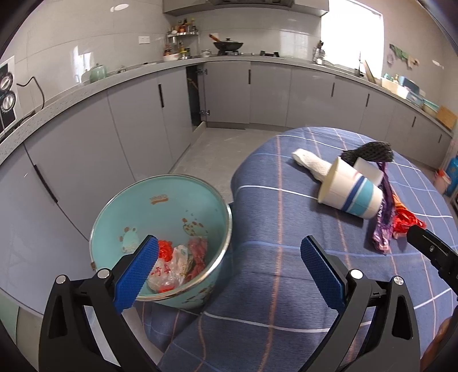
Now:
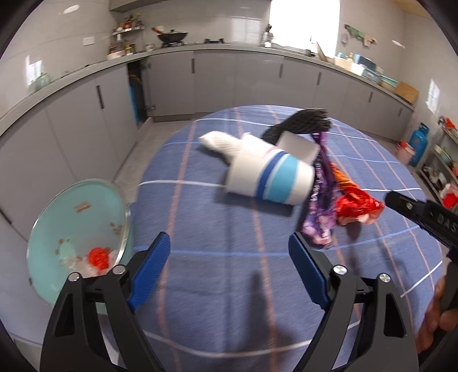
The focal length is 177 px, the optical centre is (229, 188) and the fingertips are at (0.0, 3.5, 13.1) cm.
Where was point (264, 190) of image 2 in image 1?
[350, 204]
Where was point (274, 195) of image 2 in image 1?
[355, 209]
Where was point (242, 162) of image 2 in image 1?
[338, 180]
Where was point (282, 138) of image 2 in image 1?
[356, 163]
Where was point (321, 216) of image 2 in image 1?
[382, 229]
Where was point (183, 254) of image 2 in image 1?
[292, 249]
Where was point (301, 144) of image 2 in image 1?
[370, 170]
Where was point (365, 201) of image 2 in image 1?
[412, 220]
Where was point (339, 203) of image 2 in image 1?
[394, 220]
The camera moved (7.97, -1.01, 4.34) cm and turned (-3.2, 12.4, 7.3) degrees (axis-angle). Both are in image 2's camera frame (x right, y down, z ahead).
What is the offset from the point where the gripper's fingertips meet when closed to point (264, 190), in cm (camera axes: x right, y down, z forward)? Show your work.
Same point in image 1: (350, 204)
Lens distortion: too large to triangulate
Depth by eye ≈ 18.3 cm
Right of the camera = (x − centre x) × depth ÷ focal length = (264 − 229) × 18.3 ÷ 177 = 3.6 cm
Down from the camera = (y − centre y) × depth ÷ focal length = (190 − 188) × 18.3 ÷ 177 = 0.2 cm
From the fingertips = (right, down, depth) − fingertips = (3.6, 0.2, 18.3) − (0.0, 3.5, 13.1) = (3.6, -3.3, 5.2) cm
Between the fingers? no
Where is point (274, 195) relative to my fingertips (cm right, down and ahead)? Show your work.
Same point in image 1: (355, 209)
Lens distortion: too large to triangulate
Depth by eye ≈ 18.5 cm
Right of the camera ≈ 4.9 cm
Down from the camera ≈ 0.8 cm
From the fingertips = (right, down, depth) − fingertips = (4.9, 0.8, 18.5) − (0.0, 3.5, 13.1) = (4.9, -2.7, 5.4) cm
Between the fingers? no
